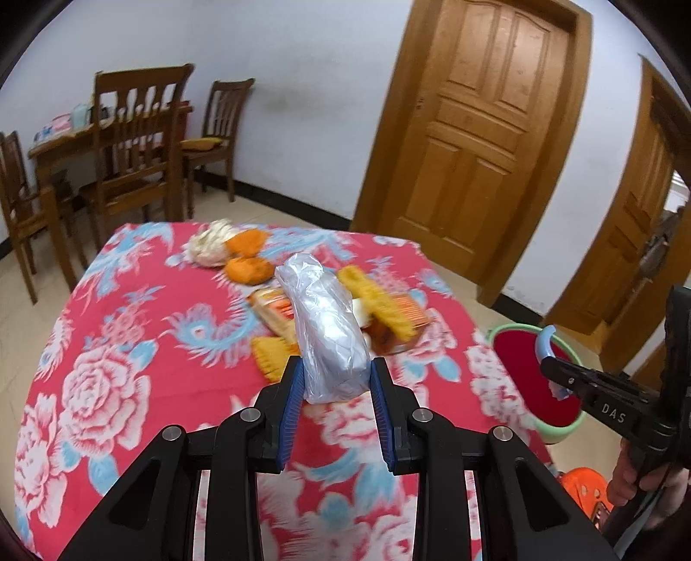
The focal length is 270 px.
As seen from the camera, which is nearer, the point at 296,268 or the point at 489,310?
the point at 296,268

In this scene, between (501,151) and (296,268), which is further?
(501,151)

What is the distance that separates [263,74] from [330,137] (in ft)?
2.327

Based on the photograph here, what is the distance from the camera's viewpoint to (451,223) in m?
1.508

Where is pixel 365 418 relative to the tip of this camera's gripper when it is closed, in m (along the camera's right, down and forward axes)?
(0.023, 0.074, 0.087)

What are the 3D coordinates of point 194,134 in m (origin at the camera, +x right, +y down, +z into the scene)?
(-1.176, -1.301, 1.634)

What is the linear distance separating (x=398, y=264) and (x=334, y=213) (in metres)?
1.275

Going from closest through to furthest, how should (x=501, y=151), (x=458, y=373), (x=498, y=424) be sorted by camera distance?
(x=498, y=424) → (x=458, y=373) → (x=501, y=151)

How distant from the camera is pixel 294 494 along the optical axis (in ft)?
0.503

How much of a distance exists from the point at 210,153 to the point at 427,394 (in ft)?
5.690

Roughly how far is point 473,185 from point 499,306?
2.414 feet

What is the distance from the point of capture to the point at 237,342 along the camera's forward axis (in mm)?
248

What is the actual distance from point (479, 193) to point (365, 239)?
1.253 m

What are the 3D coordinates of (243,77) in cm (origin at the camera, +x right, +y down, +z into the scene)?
(-67.0, -151.7, 130.4)

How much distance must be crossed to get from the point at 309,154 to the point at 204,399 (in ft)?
5.267

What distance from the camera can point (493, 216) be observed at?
1.357 m

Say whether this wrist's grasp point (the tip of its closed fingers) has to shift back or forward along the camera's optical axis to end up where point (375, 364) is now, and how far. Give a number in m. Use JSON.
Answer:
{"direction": "back", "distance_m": 0.021}

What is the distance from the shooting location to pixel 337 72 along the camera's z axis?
1.120m

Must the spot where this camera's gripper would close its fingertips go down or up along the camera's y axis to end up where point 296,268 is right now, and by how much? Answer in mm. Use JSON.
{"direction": "up", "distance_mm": 49}

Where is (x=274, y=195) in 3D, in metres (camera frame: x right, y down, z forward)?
(-0.460, -0.697, 1.732)

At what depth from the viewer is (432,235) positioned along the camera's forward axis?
1.596m

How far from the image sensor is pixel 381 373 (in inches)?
4.02

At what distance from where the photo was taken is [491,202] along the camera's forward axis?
132.2 cm

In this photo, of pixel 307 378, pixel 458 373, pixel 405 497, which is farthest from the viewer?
pixel 458 373

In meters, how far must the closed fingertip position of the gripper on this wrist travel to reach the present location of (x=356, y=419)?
0.113

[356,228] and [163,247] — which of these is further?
[356,228]

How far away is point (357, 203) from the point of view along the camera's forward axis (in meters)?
1.498
